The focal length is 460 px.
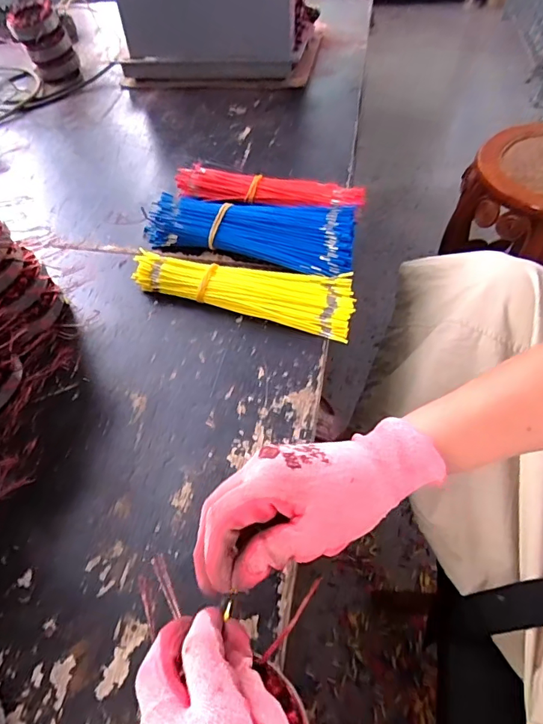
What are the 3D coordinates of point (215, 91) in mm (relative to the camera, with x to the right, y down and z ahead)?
(-100, -480, 776)

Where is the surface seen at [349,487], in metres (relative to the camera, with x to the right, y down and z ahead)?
(0.044, 0.072, 0.279)

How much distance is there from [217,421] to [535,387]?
0.799ft

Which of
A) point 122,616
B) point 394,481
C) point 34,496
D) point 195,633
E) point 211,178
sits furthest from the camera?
point 211,178

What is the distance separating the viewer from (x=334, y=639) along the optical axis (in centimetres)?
79.6

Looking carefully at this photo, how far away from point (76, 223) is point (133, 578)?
439mm

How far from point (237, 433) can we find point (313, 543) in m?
0.145

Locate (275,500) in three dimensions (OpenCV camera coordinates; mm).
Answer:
(1, 78, 273)

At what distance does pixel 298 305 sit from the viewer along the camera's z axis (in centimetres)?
46.2

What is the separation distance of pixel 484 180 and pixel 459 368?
0.558m

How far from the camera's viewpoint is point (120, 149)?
70.9cm

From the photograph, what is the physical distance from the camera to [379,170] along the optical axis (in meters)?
1.612

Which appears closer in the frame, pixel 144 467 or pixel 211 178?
pixel 144 467

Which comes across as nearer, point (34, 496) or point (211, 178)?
point (34, 496)

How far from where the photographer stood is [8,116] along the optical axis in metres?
0.770

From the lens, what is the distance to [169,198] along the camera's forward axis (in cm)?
54.0

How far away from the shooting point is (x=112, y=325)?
0.486 meters

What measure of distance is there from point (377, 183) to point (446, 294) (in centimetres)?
112.8

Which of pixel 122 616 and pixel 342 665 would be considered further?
pixel 342 665

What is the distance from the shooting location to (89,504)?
37.9 cm

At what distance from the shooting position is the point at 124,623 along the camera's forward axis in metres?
0.330

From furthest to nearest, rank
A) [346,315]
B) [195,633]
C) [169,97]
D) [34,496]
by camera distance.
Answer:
[169,97]
[346,315]
[34,496]
[195,633]

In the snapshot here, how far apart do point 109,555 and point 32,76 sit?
94.2 centimetres
